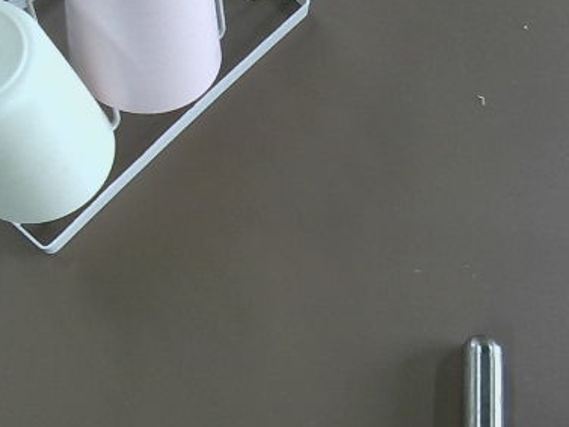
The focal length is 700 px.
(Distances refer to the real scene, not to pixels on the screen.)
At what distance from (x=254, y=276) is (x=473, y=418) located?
153mm

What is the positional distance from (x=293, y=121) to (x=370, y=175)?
6.0 centimetres

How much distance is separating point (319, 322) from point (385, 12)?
8.35 inches

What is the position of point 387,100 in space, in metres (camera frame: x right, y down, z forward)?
(0.067, -0.073, 0.460)

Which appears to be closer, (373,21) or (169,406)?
(169,406)

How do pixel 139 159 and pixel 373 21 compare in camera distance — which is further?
pixel 373 21

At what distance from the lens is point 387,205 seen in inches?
17.39

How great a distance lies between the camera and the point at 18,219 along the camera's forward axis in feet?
1.098

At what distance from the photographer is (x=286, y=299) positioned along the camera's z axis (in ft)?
1.382

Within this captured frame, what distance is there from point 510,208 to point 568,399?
0.123 m

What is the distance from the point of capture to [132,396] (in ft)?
1.311

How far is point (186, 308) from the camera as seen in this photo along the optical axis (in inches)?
16.35

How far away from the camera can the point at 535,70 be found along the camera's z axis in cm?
47.4

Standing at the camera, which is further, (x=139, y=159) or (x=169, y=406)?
(x=139, y=159)

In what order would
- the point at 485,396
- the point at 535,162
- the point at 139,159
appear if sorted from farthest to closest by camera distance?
the point at 535,162 → the point at 139,159 → the point at 485,396

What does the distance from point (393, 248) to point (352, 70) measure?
0.121m

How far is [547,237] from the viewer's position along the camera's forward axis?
17.49 inches

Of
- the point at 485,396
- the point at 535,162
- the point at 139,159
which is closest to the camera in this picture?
the point at 485,396

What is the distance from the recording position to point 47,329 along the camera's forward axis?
0.406 metres

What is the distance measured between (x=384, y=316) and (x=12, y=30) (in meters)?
0.256

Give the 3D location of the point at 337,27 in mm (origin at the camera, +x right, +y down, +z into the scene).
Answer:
(35, -122, 471)

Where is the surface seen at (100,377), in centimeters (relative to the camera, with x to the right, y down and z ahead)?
(-10.6, 9.5, 40.1)

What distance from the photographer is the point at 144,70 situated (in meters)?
0.328
